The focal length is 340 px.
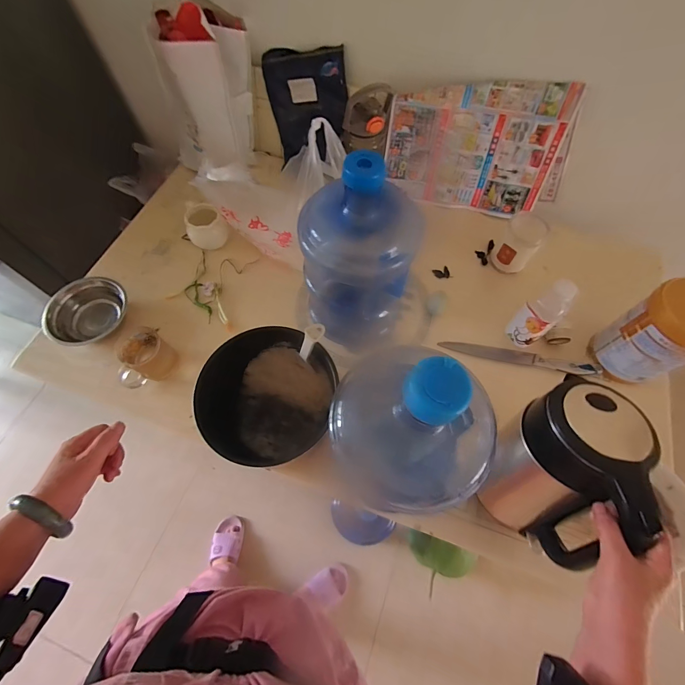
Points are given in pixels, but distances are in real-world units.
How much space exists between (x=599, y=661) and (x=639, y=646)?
0.127 feet

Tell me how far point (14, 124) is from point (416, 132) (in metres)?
1.203

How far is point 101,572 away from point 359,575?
0.869m

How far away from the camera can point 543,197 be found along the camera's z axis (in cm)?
87.5

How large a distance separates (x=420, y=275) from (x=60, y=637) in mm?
1509

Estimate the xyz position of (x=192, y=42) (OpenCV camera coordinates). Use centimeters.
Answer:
(-31.8, -63.5, 72.5)

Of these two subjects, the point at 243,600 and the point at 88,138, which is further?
the point at 88,138

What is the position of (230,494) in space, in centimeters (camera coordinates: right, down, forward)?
(-44.4, 60.2, 135.6)

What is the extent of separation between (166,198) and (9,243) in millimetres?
558

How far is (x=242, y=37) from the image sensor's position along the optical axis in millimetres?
791

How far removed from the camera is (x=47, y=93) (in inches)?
43.38

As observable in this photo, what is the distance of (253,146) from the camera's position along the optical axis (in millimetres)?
983

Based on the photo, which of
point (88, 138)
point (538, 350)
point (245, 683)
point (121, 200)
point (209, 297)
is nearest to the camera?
point (245, 683)

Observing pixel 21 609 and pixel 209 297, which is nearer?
pixel 21 609

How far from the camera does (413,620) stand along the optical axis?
111.3 cm

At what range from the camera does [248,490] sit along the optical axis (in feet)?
4.479

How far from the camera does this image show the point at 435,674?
40.51 inches

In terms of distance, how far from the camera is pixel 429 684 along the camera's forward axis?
1024mm

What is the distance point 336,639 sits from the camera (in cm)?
41.9

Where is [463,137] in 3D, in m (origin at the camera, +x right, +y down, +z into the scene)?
(0.291, -0.493, 0.826)

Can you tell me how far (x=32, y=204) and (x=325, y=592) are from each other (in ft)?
5.274

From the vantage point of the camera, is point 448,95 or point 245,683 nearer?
point 245,683

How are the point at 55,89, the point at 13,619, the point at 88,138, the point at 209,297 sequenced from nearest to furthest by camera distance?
the point at 13,619, the point at 209,297, the point at 55,89, the point at 88,138
